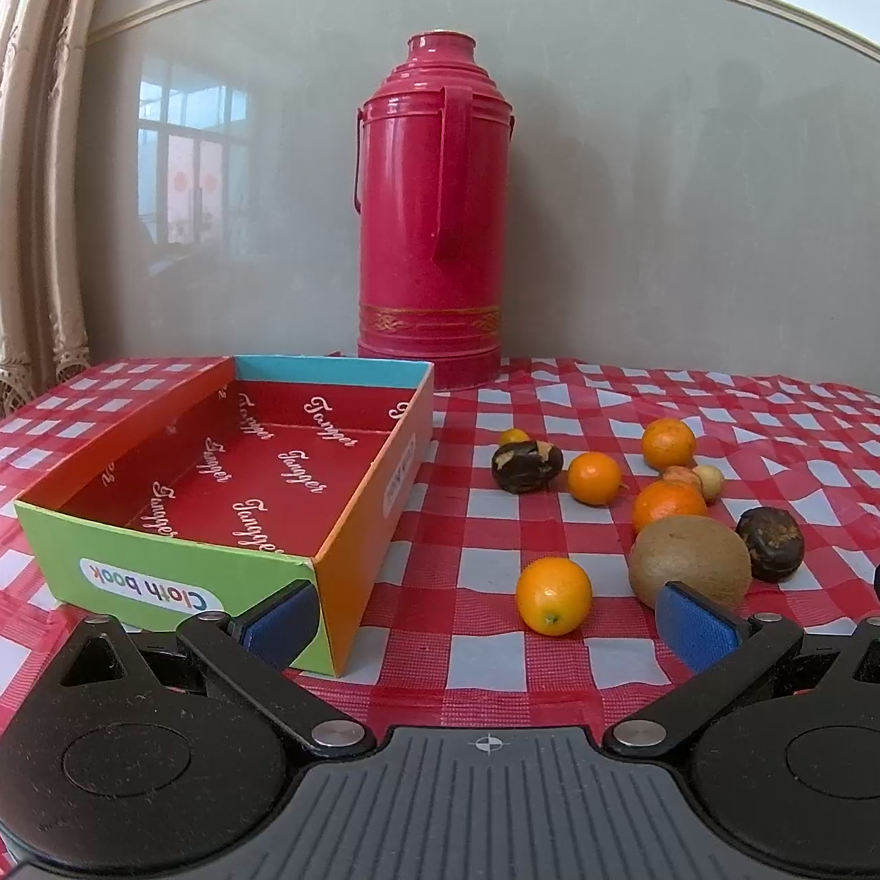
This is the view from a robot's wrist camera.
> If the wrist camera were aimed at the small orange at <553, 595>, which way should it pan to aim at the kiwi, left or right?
Right.
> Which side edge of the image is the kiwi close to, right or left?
Right.
